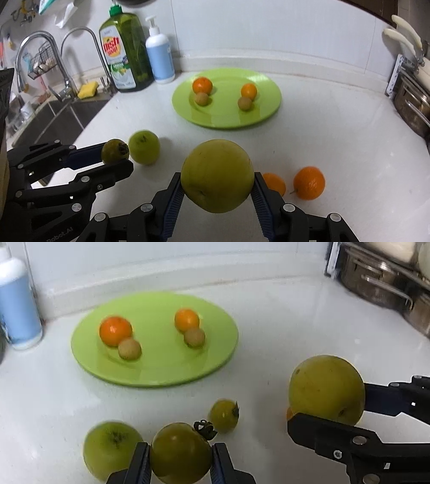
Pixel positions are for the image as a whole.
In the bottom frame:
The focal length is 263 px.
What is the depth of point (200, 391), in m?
0.28
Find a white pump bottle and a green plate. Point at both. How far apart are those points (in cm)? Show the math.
White pump bottle: at (12, 298), depth: about 28.1 cm
Green plate: at (208, 358), depth: about 30.4 cm
Gap across the image: about 26.7 cm
Depth gap = 30.4 - 28.1 = 2.3 cm
Total distance = sqrt(gap across the image^2 + depth gap^2) = sqrt(26.7^2 + 2.3^2) = 26.8 cm
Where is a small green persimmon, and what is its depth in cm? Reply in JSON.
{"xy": [180, 454], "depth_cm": 10.6}
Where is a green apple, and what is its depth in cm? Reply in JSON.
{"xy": [106, 448], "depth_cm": 17.9}
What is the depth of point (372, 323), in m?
0.43
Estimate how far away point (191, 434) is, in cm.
11.2
